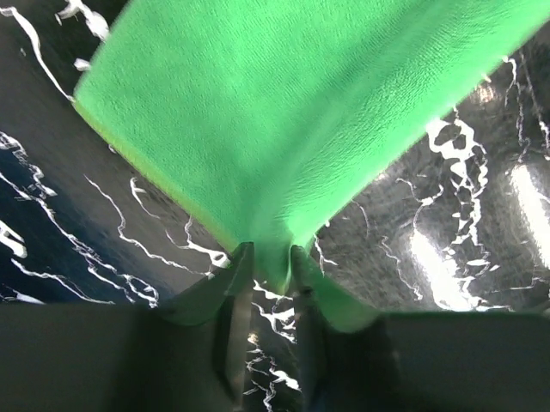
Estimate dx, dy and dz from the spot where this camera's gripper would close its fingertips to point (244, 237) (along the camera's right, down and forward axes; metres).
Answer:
(-0.013, -0.006, 0.008)

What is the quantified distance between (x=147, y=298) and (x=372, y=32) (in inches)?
8.08

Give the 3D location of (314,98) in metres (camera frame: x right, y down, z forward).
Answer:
(0.018, -0.052, 0.157)

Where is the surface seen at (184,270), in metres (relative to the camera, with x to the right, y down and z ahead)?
(-0.060, 0.040, 0.218)

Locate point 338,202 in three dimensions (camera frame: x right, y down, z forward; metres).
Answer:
(0.028, -0.003, 0.150)

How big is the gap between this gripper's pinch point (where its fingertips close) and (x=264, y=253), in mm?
5

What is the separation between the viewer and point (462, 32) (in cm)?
14.6

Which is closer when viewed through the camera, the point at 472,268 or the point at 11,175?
the point at 11,175

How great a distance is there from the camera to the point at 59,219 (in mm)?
194

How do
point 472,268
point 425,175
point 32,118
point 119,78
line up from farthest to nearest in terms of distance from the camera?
1. point 472,268
2. point 425,175
3. point 32,118
4. point 119,78

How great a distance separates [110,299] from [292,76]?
7.20 inches

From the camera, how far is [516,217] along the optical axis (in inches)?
9.00

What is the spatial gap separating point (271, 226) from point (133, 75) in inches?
3.43

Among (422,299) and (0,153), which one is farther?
(422,299)

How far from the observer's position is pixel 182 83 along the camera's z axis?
14.7 cm

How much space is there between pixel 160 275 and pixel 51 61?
13.3 cm

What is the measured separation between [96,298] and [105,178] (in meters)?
0.087

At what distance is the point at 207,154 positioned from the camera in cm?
15.3

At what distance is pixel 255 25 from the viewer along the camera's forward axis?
5.69 inches

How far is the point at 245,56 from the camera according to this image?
149 millimetres

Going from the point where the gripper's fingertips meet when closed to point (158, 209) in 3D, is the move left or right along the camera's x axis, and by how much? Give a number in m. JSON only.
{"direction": "left", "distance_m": 0.068}

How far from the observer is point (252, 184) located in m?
0.156

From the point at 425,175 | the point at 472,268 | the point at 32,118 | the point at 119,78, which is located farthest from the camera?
the point at 472,268

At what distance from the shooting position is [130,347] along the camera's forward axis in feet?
0.152

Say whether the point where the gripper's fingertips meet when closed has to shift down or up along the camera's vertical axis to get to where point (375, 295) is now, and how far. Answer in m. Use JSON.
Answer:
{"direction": "down", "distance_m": 0.044}

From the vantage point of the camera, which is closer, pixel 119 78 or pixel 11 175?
pixel 119 78

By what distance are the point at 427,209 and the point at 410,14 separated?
0.390 feet
